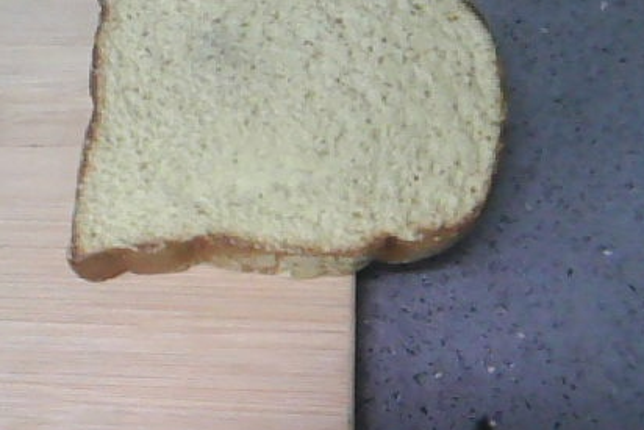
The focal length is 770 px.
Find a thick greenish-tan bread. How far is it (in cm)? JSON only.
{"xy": [297, 124], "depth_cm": 25.8}
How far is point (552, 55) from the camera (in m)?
0.295
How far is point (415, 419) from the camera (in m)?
0.256
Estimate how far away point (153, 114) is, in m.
0.267
